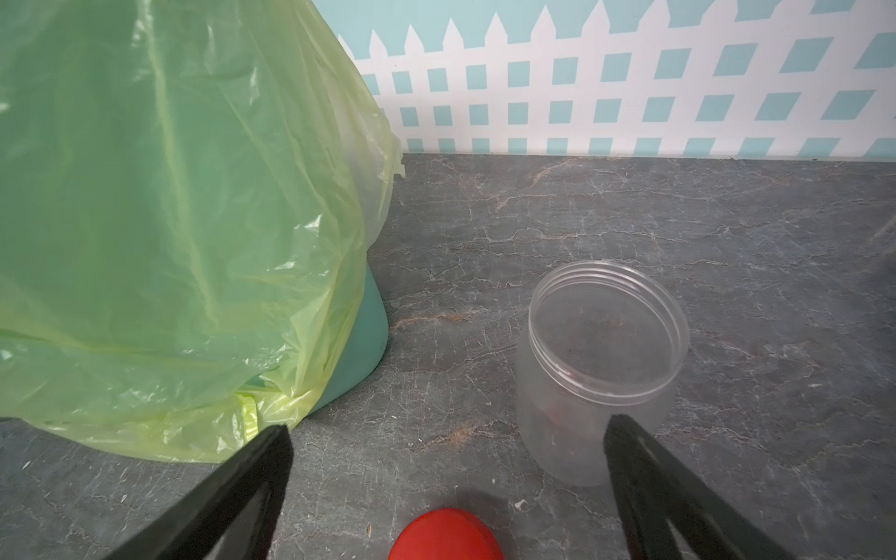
- The green bag seen at column 200, row 152: offset from the fingertips, in the hand frame?
- Looks like 3.1 in to the left, 2.9 in up and 1.7 in forward.
- How far ahead along the tool axis is the red lid seen at column 446, row 535 from the TCP?
- Still 1.3 in.
- Say whether I should move up or down, in my camera's view, to point at the red lid seen at column 446, row 535.
- Down from the camera's view.
